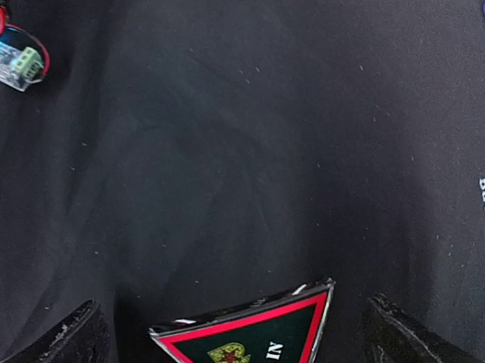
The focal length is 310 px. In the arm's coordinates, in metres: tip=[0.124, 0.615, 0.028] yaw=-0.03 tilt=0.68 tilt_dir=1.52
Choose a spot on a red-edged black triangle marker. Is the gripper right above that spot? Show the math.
Red-edged black triangle marker: at (266, 339)
Going straight down, the gripper lands at: (234, 318)
Error right in the picture ≈ 0.010 m
Error up in the picture ≈ -0.009 m
Picture right, in the arm's axes = (cos(yaw), sin(yaw)) = (cos(-0.03), sin(-0.03)) = (1.000, -0.030)
Picture up, in the arm's axes = (-sin(yaw), cos(yaw)) = (0.030, 1.000)
Move = error right · picture right + error up · picture up = 0.010 · (1.000, -0.030) + (-0.009) · (0.030, 1.000) = (0.010, -0.009) m
Target = tip + move = (0.124, 0.615) + (0.010, -0.009) = (0.134, 0.606) m
Distance to move = √(0.010² + (-0.009)²) = 0.013 m
Lined up (within 0.02 m)? 0.013 < 0.02, so yes
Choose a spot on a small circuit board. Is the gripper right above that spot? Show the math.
Small circuit board: at (16, 68)
Going straight down, the gripper lands at: (234, 318)
Error right in the picture ≈ -0.090 m
Error up in the picture ≈ 0.094 m
Picture right, in the arm's axes = (cos(yaw), sin(yaw)) = (cos(-0.03), sin(-0.03)) = (1.000, -0.030)
Picture up, in the arm's axes = (-sin(yaw), cos(yaw)) = (0.030, 1.000)
Move = error right · picture right + error up · picture up = -0.090 · (1.000, -0.030) + 0.094 · (0.030, 1.000) = (-0.087, 0.097) m
Target = tip + move = (0.124, 0.615) + (-0.087, 0.097) = (0.037, 0.712) m
Distance to move = √((-0.087)² + 0.097²) = 0.130 m
Lined up (within 0.02 m)? 0.130 ≥ 0.02, so no
